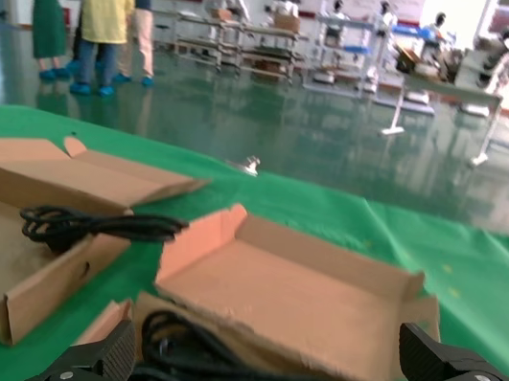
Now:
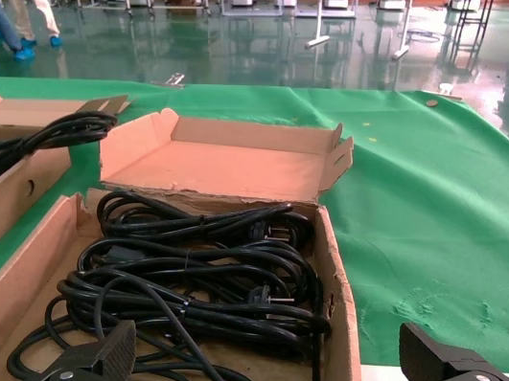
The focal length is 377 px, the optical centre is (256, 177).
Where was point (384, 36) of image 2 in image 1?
[461, 138]
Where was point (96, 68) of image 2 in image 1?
[175, 113]
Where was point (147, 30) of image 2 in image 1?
[229, 86]
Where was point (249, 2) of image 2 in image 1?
[330, 79]
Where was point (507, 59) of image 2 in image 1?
out of view
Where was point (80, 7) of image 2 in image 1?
[176, 55]
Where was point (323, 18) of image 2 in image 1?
[401, 110]
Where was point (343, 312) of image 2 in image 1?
out of view
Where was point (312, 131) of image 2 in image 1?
[388, 269]
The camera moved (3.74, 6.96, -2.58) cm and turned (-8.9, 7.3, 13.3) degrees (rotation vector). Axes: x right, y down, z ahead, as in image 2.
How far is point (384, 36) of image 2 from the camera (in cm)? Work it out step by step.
Same point in image 1: (461, 138)
Lens distortion: small
Without the rotation = (461, 138) rotated by (8.9, -7.3, -13.3) degrees = (389, 41)
Disparity in x = 389 - 384 = 5 px, too small to triangulate
Depth by eye ≈ 350.1 cm
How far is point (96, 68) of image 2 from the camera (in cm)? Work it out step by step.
Same point in image 1: (175, 113)
Lens distortion: small
Without the rotation = (175, 113) rotated by (8.9, -7.3, -13.3) degrees = (99, 75)
Disparity in y = 75 - 68 = 7 px, too small to triangulate
Depth by eye ≈ 300.1 cm
